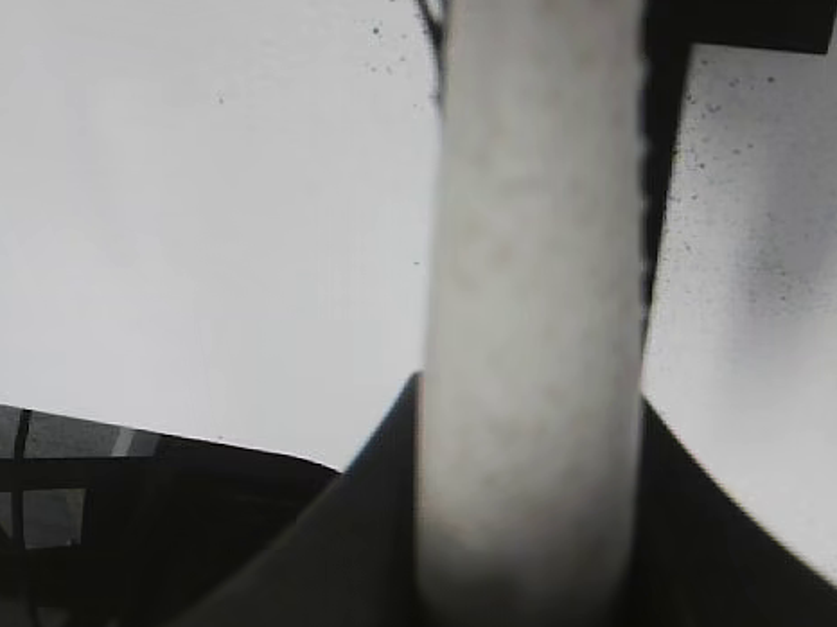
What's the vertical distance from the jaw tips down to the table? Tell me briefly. The drop is 102 mm.
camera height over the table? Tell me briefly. It's 182 mm up.
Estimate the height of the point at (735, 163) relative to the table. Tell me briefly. Its height is 0 mm.
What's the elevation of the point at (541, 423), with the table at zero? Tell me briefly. It's 133 mm up.
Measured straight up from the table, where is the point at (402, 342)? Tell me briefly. Its height is 0 mm.
